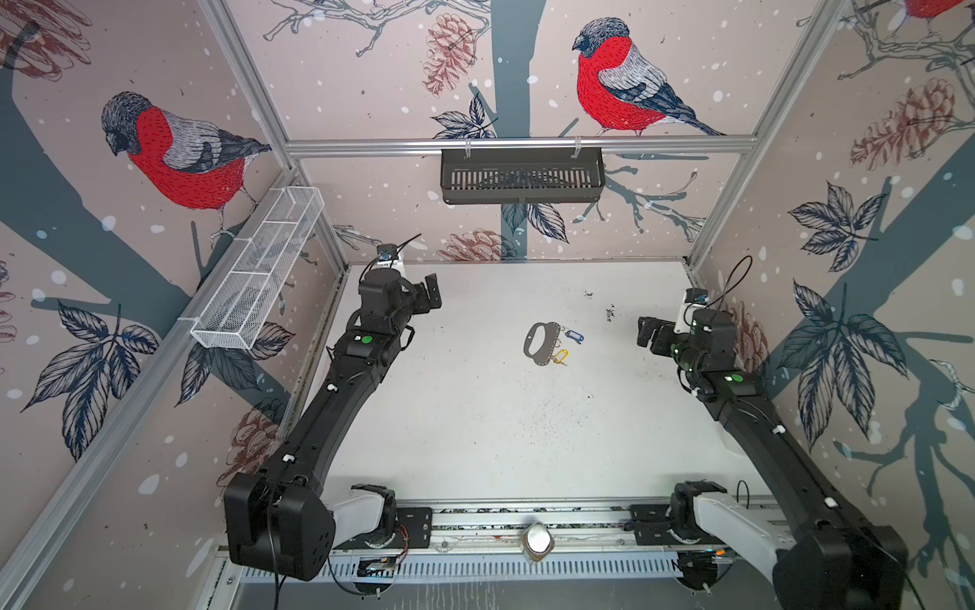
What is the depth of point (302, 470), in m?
0.417
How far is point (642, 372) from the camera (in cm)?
97.7
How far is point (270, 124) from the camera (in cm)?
90.5
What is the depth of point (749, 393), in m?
0.551
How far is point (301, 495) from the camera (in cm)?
39.2
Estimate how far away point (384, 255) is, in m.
0.666
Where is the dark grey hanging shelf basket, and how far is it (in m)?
(467, 177), 0.973 m
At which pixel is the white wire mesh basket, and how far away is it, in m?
(233, 317), 0.719 m
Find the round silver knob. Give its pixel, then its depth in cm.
(537, 541), 64.1 cm
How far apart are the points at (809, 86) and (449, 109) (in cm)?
82.8
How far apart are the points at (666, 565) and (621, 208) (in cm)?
89.6
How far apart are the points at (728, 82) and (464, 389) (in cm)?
98.3
